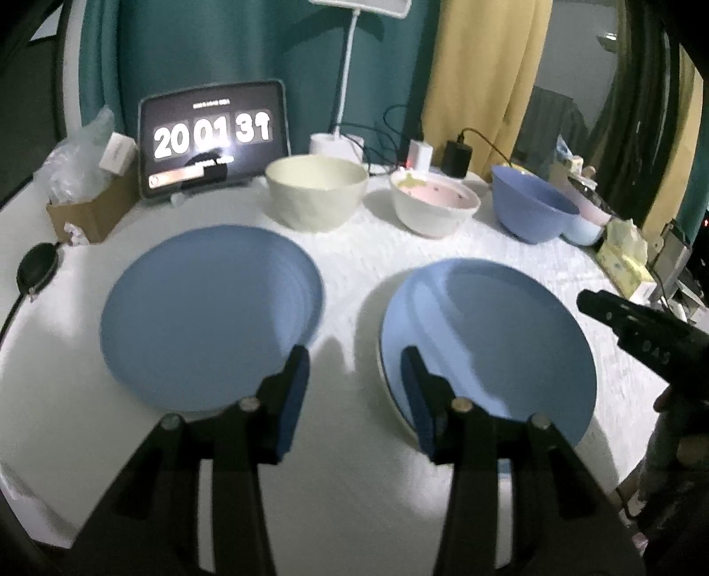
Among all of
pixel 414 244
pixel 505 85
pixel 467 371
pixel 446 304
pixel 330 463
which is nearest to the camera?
pixel 330 463

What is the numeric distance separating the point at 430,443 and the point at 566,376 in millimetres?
183

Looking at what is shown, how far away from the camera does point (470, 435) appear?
60mm

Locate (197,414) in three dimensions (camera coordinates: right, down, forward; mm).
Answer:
(-98, 81, 138)

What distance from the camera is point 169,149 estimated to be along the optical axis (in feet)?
0.98

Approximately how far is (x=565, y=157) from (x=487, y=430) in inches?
25.41

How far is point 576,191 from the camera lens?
1.064 feet

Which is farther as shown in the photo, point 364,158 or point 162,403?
point 364,158

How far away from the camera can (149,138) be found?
27.6 centimetres

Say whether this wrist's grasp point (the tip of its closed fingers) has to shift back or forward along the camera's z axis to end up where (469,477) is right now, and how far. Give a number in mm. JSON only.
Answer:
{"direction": "back", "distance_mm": 84}

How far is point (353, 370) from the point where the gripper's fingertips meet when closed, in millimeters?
61

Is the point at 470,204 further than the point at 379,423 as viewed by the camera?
Yes

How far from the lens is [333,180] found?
0.34 metres

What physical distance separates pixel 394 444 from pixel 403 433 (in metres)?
0.01

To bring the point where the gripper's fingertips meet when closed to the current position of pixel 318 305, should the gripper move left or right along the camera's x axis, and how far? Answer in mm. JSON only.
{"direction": "left", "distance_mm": 25}

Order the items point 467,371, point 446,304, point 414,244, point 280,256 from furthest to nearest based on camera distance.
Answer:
point 414,244
point 280,256
point 446,304
point 467,371

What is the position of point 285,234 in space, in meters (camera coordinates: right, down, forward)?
(-0.076, -0.059, 0.299)

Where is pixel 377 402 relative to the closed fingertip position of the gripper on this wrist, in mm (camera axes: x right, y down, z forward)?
(17, 43, 39)

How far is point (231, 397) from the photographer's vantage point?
153 mm

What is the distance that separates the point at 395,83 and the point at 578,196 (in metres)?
0.38

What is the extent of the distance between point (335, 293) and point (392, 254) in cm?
8.9

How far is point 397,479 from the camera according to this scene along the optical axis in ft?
0.43

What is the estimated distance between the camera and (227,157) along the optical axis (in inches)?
13.69

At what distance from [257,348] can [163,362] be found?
0.08 m

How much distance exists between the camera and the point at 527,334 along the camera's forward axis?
0.20 meters

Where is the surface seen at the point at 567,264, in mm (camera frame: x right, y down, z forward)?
(342, -35, 333)

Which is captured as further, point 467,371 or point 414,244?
point 414,244
